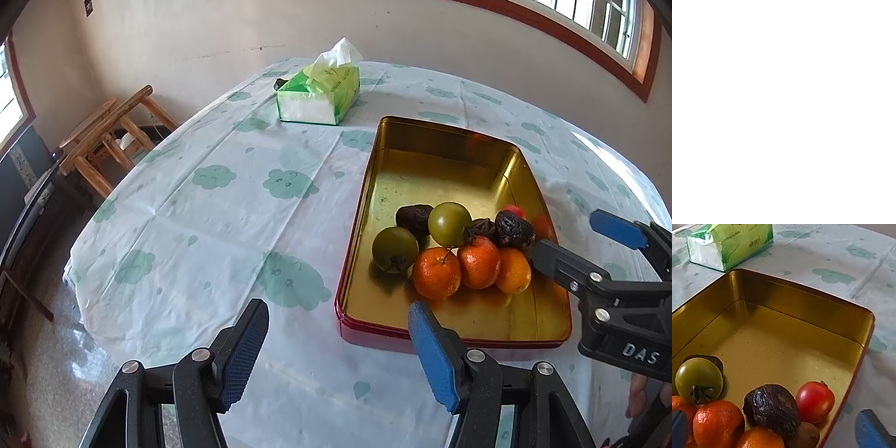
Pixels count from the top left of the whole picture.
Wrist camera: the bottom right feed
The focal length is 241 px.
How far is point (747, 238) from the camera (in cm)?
36.4
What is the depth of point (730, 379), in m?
0.23
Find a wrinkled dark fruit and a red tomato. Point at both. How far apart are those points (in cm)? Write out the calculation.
Wrinkled dark fruit: at (772, 409), depth ≈ 15.3 cm
Red tomato: at (814, 401), depth ≈ 18.2 cm
Gap across the image ≈ 3.3 cm
Depth gap = 18.2 - 15.3 = 2.9 cm
Straight-line distance = √(gap across the image² + depth gap²) = √(3.3² + 2.9²) = 4.4 cm
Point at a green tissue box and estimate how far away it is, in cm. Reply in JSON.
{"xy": [730, 241], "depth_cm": 34.5}
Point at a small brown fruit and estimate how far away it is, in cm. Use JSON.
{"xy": [804, 437], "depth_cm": 16.7}
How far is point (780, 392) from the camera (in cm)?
16.5
